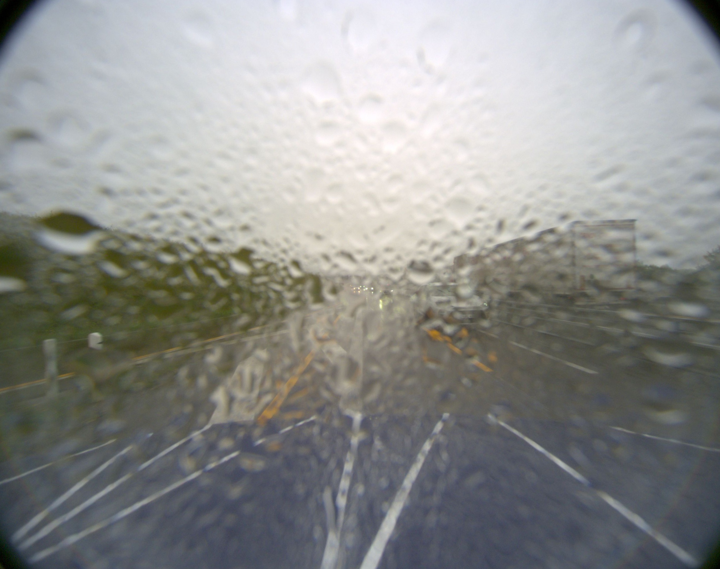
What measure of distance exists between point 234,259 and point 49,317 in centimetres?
2184

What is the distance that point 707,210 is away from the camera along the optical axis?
833 centimetres

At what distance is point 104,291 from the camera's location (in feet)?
46.5

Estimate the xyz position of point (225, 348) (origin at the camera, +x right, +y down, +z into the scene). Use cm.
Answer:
(-393, 177, 732)

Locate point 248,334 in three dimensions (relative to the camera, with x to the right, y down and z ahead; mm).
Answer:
(-4204, 1744, 9435)

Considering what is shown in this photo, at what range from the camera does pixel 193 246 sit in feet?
89.6

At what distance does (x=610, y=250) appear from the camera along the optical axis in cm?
879

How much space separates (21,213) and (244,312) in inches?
558

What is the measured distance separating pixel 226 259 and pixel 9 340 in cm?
2259

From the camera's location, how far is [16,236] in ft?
46.5

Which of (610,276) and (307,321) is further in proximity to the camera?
(307,321)

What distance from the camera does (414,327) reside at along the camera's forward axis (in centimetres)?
962

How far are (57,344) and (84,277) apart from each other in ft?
25.5

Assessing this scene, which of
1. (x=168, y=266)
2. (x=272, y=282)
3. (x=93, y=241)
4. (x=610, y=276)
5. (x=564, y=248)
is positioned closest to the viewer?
(x=610, y=276)

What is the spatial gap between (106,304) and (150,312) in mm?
1880

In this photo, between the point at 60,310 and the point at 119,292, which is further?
the point at 119,292

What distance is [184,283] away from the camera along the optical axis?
19.7 meters

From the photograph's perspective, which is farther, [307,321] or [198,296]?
[198,296]

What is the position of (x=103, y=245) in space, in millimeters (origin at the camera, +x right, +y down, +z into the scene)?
(-18291, -2932, 17910)

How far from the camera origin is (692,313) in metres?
9.92

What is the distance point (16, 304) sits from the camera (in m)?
10.9

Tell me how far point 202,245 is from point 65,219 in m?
11.6

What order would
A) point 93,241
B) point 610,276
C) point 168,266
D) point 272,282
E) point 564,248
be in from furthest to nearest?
point 272,282
point 168,266
point 93,241
point 564,248
point 610,276
